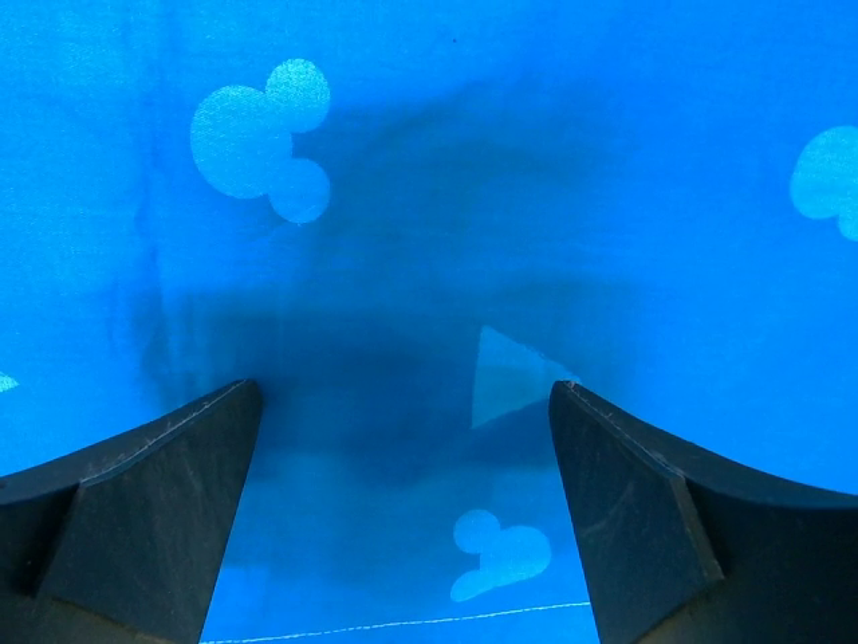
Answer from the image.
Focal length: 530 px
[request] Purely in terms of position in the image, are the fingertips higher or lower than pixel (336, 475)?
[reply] higher
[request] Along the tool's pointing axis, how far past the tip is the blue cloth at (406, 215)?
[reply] 23 millimetres
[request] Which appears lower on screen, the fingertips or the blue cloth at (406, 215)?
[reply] the fingertips
